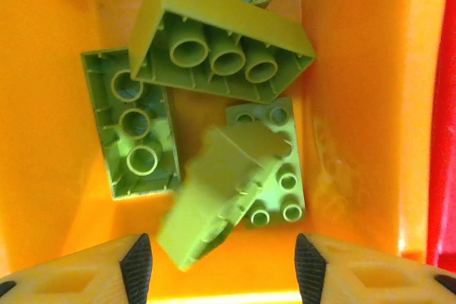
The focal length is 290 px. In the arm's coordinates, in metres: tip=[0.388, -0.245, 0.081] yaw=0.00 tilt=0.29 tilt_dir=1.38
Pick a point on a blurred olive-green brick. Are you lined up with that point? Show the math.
Blurred olive-green brick: pixel (214, 202)
Spot straight below the gripper: (220, 225)
Error right in the image ~ -0.002 m
Error up in the image ~ 0.009 m
Image right, in the arm's axes = (cos(yaw), sin(yaw)) = (cos(0.00), sin(0.00)) = (1.000, 0.000)
Image up, in the arm's axes = (-sin(yaw), cos(yaw)) = (0.000, 1.000)
Move = error right * image right + error up * image up = -0.002 * (1.000, 0.000) + 0.009 * (0.000, 1.000) = (-0.002, 0.009) m
Target = tip + move = (0.388, -0.245) + (-0.002, 0.009) = (0.386, -0.236) m
Distance to move = sqrt((-0.002)**2 + 0.009**2) = 0.009 m
Lined up (within 0.02 m)? 0.009 < 0.02, so yes
